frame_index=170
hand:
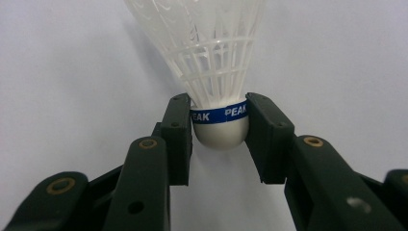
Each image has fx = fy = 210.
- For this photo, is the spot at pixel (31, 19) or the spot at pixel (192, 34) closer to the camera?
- the spot at pixel (192, 34)
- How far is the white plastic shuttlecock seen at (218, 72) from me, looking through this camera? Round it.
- 9 cm
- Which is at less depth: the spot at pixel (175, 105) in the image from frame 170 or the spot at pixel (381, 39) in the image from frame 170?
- the spot at pixel (175, 105) in the image from frame 170
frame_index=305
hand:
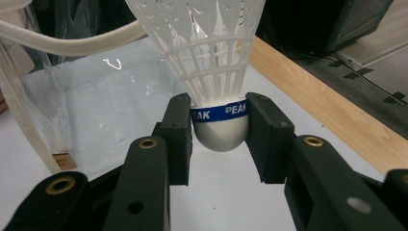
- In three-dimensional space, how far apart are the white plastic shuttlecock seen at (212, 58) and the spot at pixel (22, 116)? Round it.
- 21 cm
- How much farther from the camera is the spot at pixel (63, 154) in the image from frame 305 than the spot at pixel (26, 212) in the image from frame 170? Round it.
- 20 cm
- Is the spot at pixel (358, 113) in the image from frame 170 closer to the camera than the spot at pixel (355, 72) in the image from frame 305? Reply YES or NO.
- YES
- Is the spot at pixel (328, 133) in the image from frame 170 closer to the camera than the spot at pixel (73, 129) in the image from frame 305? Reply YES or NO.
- YES
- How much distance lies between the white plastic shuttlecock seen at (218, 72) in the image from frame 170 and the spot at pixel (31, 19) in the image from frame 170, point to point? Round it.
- 12 cm
